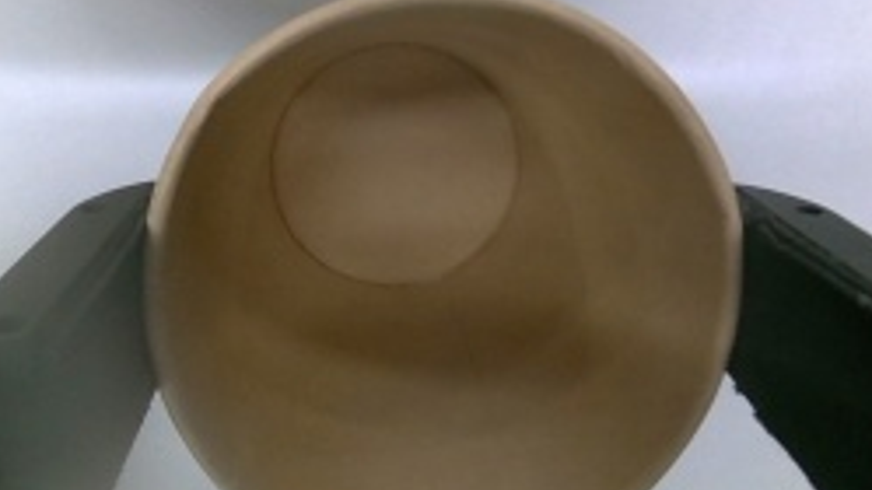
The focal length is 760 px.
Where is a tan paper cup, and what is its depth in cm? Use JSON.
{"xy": [446, 208], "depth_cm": 18.0}
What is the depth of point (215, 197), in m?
0.121
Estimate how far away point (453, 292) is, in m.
0.176
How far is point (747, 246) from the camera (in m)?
0.088
